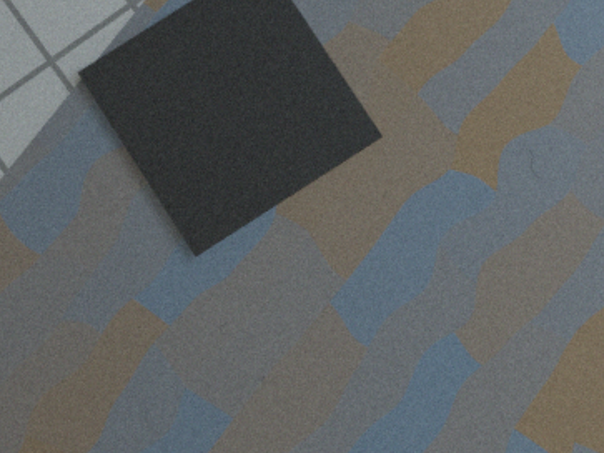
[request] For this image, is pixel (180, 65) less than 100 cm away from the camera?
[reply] Yes.
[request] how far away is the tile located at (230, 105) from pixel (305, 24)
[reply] 3.8 cm.
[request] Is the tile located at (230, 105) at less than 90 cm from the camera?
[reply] Yes.
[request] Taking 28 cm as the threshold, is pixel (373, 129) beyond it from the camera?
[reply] Yes.
